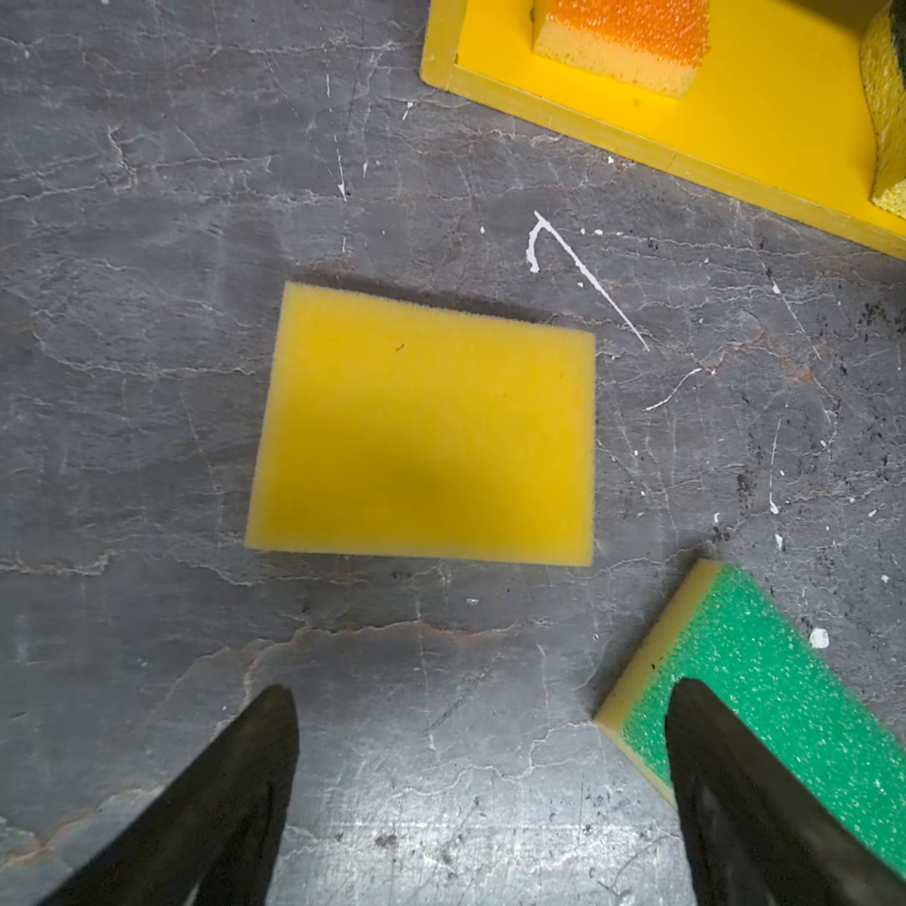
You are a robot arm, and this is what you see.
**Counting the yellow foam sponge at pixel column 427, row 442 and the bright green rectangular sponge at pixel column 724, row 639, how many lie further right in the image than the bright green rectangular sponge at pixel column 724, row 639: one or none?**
none

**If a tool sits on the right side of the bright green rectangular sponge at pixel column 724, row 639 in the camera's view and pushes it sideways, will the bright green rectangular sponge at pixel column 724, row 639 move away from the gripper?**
no

